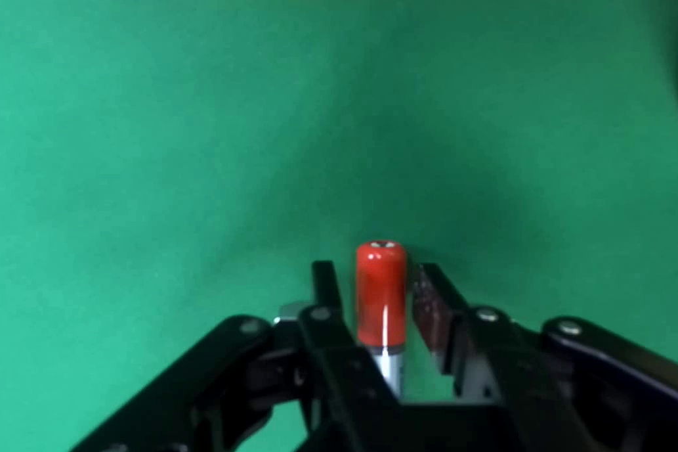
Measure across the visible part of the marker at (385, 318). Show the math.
Physical span ≈ 1.7 cm
Endpoints: (357, 318), (405, 319)
Apparent span = √((405 − 357)² + (319 − 318)²) = 48 px
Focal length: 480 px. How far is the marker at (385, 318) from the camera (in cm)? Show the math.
Distance from the camera = focal length × physical span ÷ apparent span = 480 × 1.7 ÷ 48 = 17.0 cm
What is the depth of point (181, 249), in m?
0.19
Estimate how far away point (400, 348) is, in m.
0.17
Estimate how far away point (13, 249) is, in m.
0.19
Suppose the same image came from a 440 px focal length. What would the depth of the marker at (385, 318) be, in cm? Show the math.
Distance from the camera = focal length × physical span ÷ apparent span = 440 × 1.7 ÷ 48 = 15.6 cm
